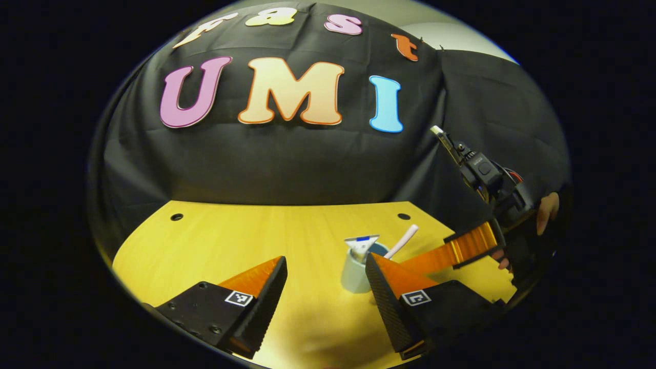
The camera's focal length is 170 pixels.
Is the camera closer to the cup seen at (353,277) than to the surface at (342,241)?
(A) No
(B) Yes
(B) Yes
Is the surface at (263,147) located more distant from the camera compared to the surface at (430,122)?
(A) No
(B) Yes
(A) No
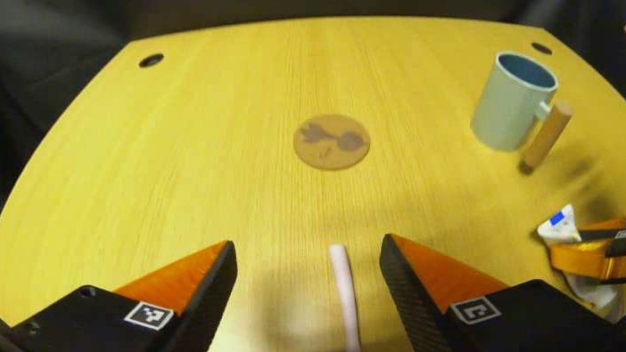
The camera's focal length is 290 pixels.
Is the camera closer to the bench seen at (234,155) than to the toothbrush seen at (349,318)?
(A) Yes
(B) No
(B) No
Is the surface at (364,221) located more distant from the camera compared to the surface at (157,13)?
(A) No
(B) Yes
(A) No
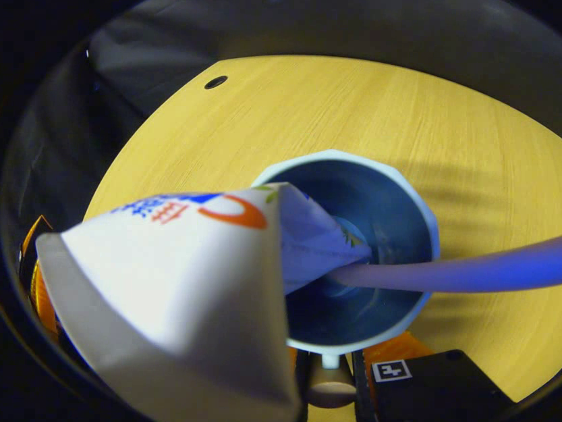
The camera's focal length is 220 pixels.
Is the camera closer to the surface at (195,150) than to the surface at (467,146)?
(A) Yes
(B) No
(B) No
Is the surface at (399,66) located more distant from the camera compared to the surface at (484,210)?
(A) Yes
(B) No
(A) Yes
